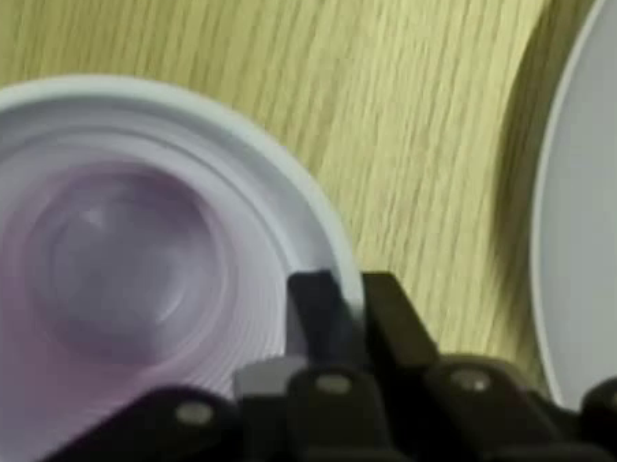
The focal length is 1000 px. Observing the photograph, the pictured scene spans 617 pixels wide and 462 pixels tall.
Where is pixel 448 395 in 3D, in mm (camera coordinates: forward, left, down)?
(127, -17, 20)

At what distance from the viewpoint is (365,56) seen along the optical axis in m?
0.28

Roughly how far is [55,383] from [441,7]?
0.14m

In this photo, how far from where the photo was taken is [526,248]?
11.63 inches

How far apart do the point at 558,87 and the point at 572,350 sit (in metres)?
0.07

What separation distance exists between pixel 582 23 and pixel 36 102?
0.18m

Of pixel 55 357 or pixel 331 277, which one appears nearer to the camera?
pixel 331 277

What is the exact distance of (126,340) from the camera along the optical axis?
0.807 ft

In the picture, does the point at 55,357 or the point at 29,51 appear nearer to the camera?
the point at 55,357

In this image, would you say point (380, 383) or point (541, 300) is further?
point (541, 300)

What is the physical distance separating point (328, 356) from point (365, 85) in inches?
5.92

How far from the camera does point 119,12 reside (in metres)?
0.26

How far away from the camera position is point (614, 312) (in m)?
0.30

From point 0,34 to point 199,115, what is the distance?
12.2 cm

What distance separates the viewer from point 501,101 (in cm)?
28.6

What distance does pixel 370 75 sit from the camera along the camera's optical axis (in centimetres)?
27.8

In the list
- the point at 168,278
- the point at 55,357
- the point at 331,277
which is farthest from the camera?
the point at 168,278

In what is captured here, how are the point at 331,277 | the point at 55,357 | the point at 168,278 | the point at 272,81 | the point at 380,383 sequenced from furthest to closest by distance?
1. the point at 272,81
2. the point at 168,278
3. the point at 55,357
4. the point at 331,277
5. the point at 380,383

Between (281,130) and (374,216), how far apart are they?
36mm

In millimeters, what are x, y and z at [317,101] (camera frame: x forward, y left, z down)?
(277, -2, -35)

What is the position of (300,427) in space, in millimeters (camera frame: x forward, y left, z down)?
(117, 1, 23)

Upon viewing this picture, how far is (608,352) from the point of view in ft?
0.97

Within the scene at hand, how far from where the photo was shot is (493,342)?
296 millimetres
